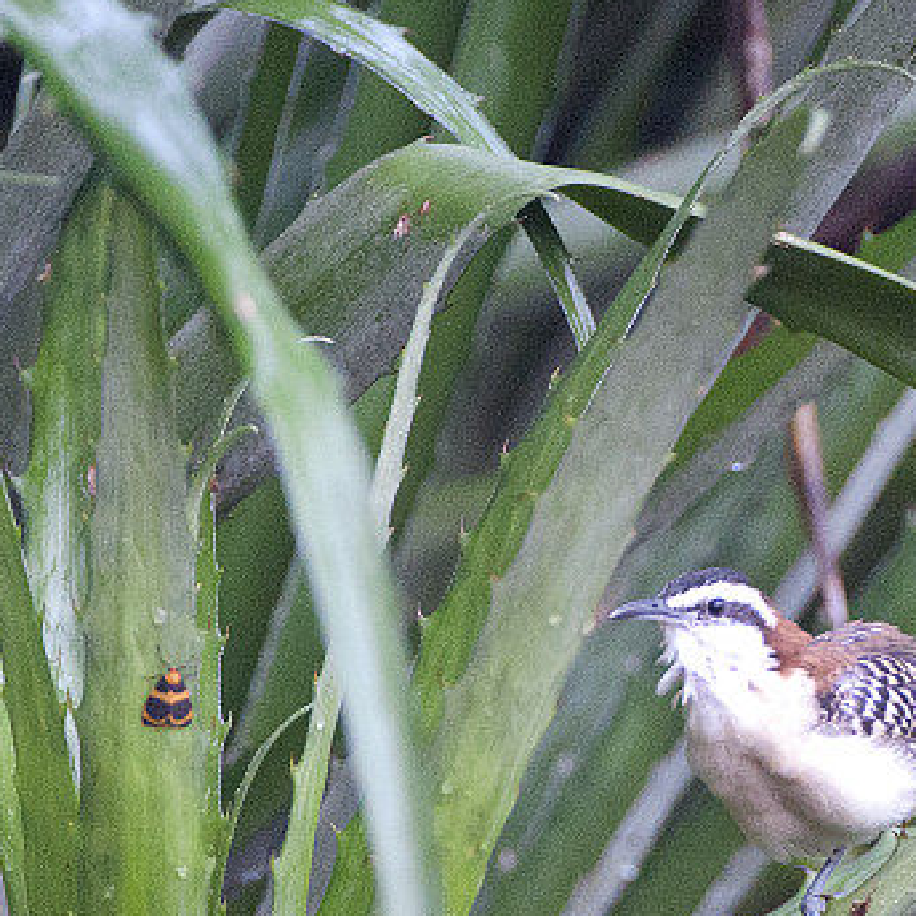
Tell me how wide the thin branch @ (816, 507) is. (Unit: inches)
0.3 in
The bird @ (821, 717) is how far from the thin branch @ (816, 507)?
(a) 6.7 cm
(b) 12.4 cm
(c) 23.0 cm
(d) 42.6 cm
(a) 6.7 cm
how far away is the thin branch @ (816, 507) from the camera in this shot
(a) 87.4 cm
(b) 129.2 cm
(a) 87.4 cm
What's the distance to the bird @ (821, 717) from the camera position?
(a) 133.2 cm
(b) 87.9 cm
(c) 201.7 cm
(b) 87.9 cm
